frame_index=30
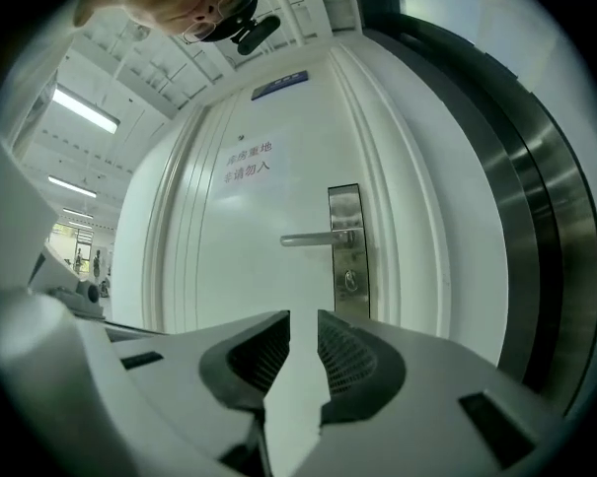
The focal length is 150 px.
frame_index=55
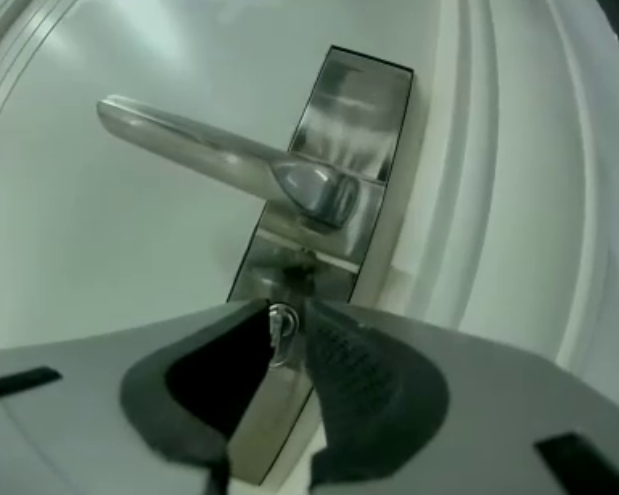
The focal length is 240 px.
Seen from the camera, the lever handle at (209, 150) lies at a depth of 9.4 cm.
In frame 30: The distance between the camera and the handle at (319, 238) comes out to 25.8 cm.
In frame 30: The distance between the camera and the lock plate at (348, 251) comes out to 28.4 cm.
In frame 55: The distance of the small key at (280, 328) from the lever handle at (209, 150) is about 11.0 cm.
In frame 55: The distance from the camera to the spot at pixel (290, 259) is 14.3 cm.
